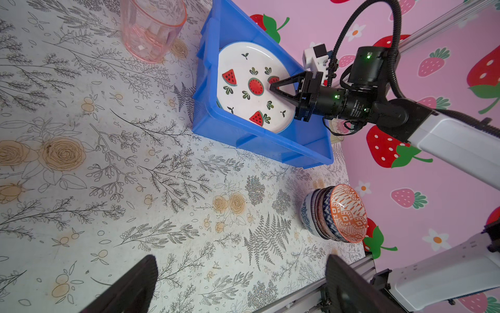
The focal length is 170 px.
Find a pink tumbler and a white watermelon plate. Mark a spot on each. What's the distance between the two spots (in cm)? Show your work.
Pink tumbler: pixel (152, 29), depth ≈ 23.9 cm
White watermelon plate: pixel (251, 86), depth ≈ 40.0 cm
Difference in the image plane ≈ 14.3 cm
Depth difference = 40.0 − 23.9 = 16.1 cm
Total distance = √(difference in the image plane² + depth difference²) = √(14.3² + 16.1²) = 21.5 cm
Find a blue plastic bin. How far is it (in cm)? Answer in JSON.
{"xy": [259, 138], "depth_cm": 32.8}
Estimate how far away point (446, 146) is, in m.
0.28
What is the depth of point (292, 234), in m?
0.43
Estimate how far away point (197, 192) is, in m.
0.30
